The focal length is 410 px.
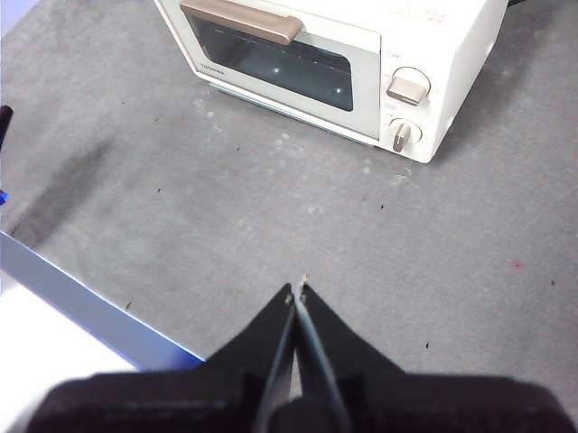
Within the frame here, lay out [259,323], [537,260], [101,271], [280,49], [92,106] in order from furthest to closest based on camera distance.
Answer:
1. [92,106]
2. [101,271]
3. [280,49]
4. [537,260]
5. [259,323]

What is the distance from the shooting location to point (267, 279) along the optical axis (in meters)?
0.484

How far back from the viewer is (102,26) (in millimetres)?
732

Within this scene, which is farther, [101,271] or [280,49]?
[101,271]

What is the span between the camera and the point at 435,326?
0.431 metres

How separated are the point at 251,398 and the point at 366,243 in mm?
429

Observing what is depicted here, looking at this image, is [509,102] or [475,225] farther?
[509,102]

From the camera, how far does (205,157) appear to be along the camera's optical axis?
1.885 feet

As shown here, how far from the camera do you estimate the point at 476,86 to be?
54.8 centimetres

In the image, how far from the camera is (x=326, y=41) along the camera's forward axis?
1.286 feet

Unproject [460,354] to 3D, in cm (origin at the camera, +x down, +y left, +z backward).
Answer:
(14.3, -16.6, -41.6)

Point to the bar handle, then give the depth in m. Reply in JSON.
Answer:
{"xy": [241, 20], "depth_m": 0.394}

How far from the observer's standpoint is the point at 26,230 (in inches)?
22.45

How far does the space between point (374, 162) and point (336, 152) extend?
0.174 ft

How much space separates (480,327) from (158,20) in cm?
69.4

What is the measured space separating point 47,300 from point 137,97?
0.326 metres

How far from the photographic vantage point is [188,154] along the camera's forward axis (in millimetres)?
582

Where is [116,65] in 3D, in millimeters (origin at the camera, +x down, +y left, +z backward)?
(-250, 299, -683)
